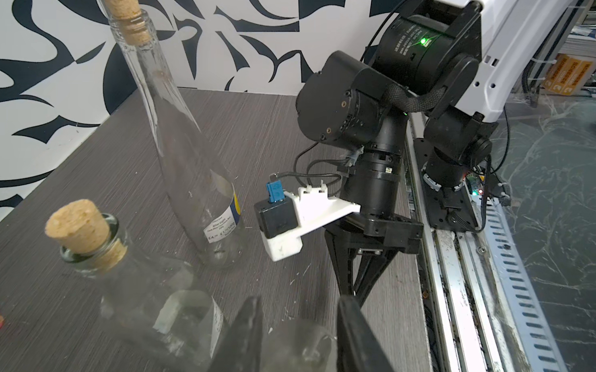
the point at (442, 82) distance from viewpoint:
22 centimetres
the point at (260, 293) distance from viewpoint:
39 centimetres
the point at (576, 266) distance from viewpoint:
39 centimetres
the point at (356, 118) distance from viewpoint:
21 centimetres
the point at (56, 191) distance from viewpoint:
52 centimetres
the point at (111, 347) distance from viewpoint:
35 centimetres
